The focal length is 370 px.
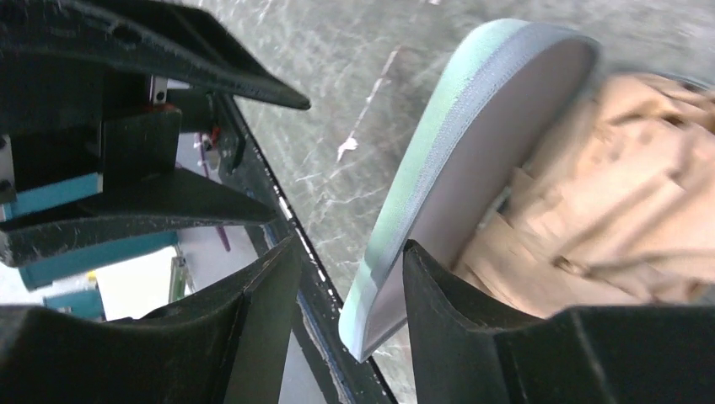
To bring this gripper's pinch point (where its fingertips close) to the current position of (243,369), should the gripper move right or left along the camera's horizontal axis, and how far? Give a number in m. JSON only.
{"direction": "left", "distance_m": 0.021}

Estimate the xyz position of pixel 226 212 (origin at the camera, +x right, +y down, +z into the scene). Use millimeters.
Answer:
(-78, 7, 206)

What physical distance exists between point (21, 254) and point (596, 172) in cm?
25.3

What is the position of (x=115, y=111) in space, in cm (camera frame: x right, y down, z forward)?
(-13.2, -4.7, 19.1)

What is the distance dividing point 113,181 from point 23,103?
0.202 ft

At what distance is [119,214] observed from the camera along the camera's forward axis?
0.592ft

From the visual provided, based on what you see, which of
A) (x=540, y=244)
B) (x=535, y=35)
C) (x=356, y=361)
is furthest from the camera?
(x=356, y=361)

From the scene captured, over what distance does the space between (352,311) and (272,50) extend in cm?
31.7

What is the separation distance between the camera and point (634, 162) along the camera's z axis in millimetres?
144

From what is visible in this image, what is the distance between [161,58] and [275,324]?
0.398 ft

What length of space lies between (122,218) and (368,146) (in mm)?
175

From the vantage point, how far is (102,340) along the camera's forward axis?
0.041 m

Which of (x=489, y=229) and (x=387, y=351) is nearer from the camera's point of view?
(x=489, y=229)

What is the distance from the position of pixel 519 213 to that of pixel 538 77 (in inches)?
2.90

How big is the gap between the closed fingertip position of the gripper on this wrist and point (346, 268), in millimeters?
201

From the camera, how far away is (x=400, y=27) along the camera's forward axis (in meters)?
0.248

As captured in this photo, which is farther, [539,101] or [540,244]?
[540,244]

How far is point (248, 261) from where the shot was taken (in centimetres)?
53.0

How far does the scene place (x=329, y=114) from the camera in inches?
12.84

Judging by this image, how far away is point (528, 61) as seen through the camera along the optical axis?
0.389ft

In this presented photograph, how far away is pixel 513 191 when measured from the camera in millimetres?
190

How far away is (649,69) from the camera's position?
0.150 meters

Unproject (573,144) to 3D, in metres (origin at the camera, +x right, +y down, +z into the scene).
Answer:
(0.096, -0.026, 0.166)

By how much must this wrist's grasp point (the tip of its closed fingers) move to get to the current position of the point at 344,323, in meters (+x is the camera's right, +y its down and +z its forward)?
(-0.004, 0.040, 0.024)

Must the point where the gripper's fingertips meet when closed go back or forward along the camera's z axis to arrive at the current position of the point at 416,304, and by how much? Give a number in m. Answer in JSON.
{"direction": "back", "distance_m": 0.046}

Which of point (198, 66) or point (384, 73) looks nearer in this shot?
point (198, 66)

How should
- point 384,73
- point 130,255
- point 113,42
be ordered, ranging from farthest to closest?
point 130,255 > point 384,73 > point 113,42
